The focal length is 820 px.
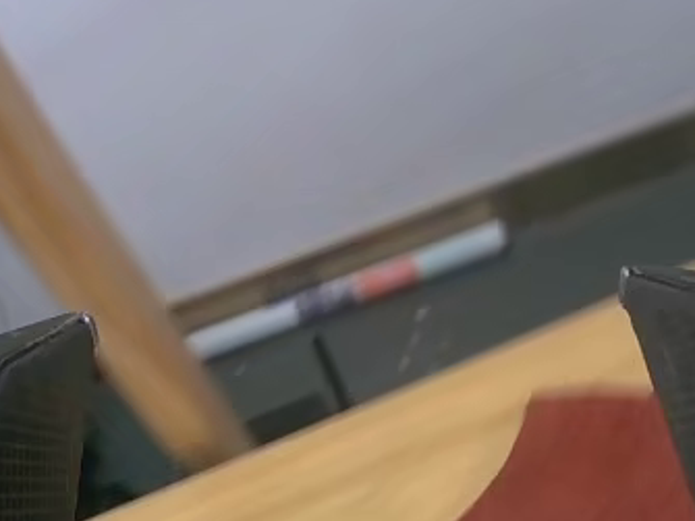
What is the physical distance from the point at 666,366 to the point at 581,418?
0.225 m

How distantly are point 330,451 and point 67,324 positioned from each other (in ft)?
0.848

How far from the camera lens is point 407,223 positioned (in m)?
1.253

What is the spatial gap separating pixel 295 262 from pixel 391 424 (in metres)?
0.910

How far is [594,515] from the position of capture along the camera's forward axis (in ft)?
0.939

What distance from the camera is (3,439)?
73 mm

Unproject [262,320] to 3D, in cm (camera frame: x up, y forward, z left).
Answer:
(-9.2, 126.0, 12.8)

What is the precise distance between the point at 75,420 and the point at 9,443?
0.071 ft

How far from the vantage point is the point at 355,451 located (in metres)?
0.342

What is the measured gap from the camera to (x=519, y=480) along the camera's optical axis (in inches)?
11.91

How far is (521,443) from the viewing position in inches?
12.29

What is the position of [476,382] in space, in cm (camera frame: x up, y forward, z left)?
(-5.2, 34.9, -5.5)

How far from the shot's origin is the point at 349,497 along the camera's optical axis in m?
0.328

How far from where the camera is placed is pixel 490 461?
0.322 metres

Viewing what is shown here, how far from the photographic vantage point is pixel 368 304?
1296mm

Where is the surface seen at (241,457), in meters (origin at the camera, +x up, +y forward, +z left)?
(-0.088, 0.363, 0.046)
